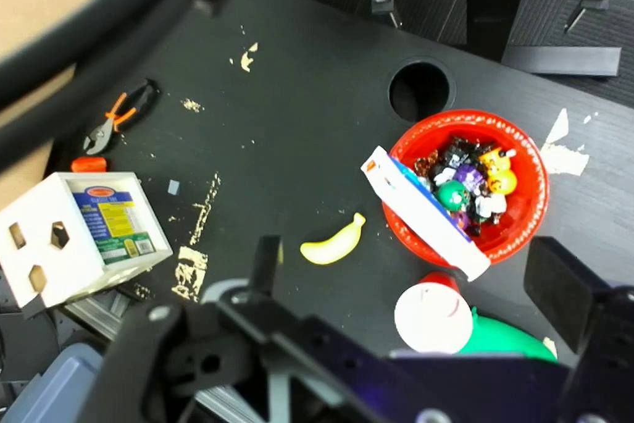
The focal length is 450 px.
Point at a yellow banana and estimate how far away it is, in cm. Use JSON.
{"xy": [333, 243], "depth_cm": 57.6}
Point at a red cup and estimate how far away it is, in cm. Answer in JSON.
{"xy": [432, 317], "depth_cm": 47.3}
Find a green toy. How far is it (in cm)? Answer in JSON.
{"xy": [504, 336], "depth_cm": 50.3}
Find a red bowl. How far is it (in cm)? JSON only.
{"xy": [526, 216], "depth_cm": 48.4}
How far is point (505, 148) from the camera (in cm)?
49.2
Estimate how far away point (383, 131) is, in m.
0.572
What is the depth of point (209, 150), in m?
0.648
